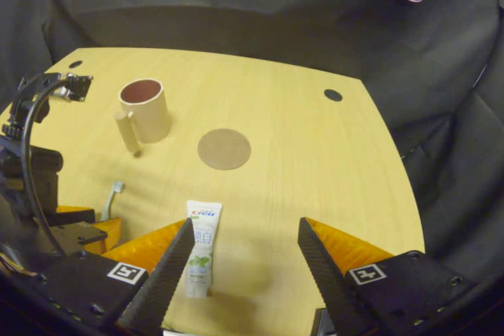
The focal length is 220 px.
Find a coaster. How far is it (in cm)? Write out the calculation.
Location: (223, 149)
Opposite edges: (197, 149), (251, 149)
Size in the image = 251 − 197 = 54 px
Physical size ≈ 9.4 cm
Depth = focal length × physical size / size in the image = 220 × 9.4 / 54 = 38.3 cm
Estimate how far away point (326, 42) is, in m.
0.568
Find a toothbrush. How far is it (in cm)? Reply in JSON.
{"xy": [114, 196], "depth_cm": 28.7}
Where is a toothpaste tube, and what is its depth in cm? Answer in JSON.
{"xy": [201, 249], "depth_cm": 24.2}
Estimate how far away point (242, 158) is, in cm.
36.8
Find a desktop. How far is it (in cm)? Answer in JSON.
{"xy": [329, 181], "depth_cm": 34.8}
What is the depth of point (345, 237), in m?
0.110
